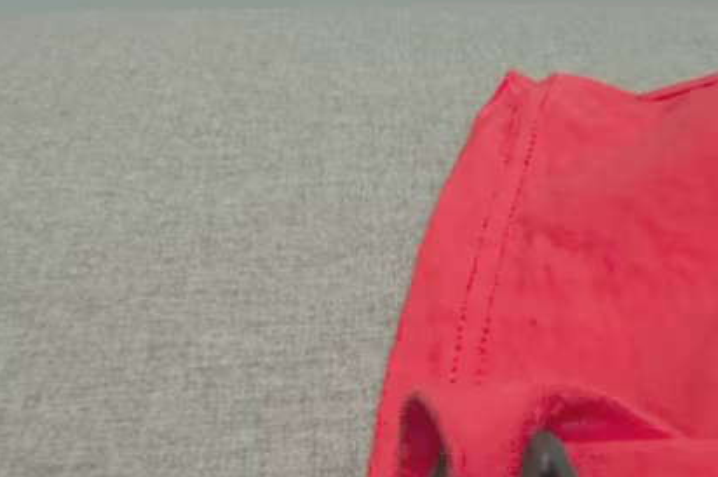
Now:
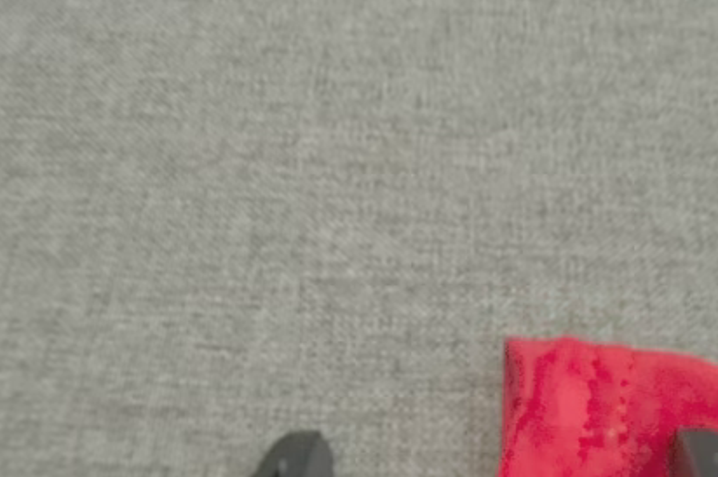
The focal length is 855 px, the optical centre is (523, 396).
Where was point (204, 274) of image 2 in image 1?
[113, 374]
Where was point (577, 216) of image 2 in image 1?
[398, 309]
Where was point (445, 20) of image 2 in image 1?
[301, 190]
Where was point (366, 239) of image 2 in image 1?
[237, 340]
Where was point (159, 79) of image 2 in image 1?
[82, 250]
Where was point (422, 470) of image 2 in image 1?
out of view
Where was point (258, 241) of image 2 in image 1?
[155, 349]
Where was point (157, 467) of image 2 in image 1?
out of view
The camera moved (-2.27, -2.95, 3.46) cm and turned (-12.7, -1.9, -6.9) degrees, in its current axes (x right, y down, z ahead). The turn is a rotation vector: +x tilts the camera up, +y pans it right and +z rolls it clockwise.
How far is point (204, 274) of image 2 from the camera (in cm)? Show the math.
Match in image 1: (113, 374)
Lens distortion: small
Without the rotation = (113, 374) rotated by (12.7, 1.9, 6.9) degrees = (150, 133)
Parallax in y = 133 - 274 = -141 px
Pixels from centre = 133 - 396 = -263 px
Depth = (focal length · move down - pixels from centre · move ahead) / parallax = (855 · (-2.95) - (-263) · 3.46) / (-141) = (-2522.25 - (-909.98)) / (-141) = -1612.27 / (-141) = 11.4 cm
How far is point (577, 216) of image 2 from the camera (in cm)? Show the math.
Match in image 1: (398, 309)
Lens distortion: small
Without the rotation = (398, 309) rotated by (12.7, 1.9, 6.9) degrees = (445, 97)
Parallax in x = 445 - 577 = -132 px
Pixels from centre = 445 - 523 = -78 px
Depth = (focal length · move right - pixels from centre · move ahead) / parallax = (855 · (-2.27) - (-78) · 3.46) / (-132) = (-1940.85 - (-269.88)) / (-132) = -1670.97 / (-132) = 12.7 cm
